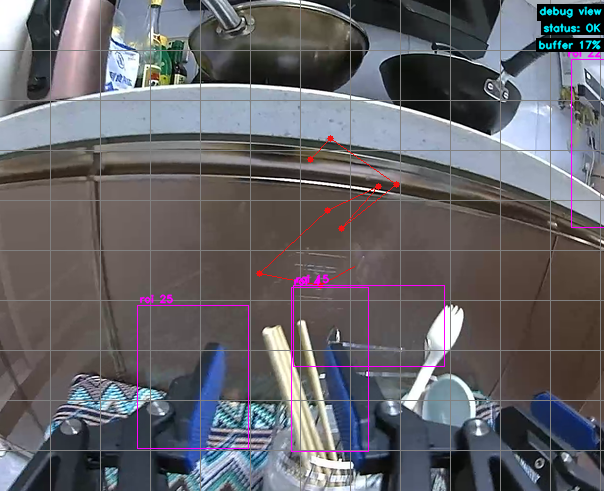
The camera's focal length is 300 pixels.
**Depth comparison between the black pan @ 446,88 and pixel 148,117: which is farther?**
My answer is the black pan @ 446,88.

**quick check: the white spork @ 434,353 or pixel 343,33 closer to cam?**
It's the white spork @ 434,353.

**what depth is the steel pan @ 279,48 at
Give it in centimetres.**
The camera is 39.2 cm from the steel pan @ 279,48.

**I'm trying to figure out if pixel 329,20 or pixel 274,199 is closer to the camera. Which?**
Pixel 274,199 sits closer.

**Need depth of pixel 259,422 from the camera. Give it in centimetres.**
Roughly 29.8 cm.

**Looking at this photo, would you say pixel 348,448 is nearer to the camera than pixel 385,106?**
yes

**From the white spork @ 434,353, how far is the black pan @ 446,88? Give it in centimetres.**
Roughly 47.1 cm in a straight line.

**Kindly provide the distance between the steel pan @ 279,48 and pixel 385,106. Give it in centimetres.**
About 25.9 cm, straight-line.

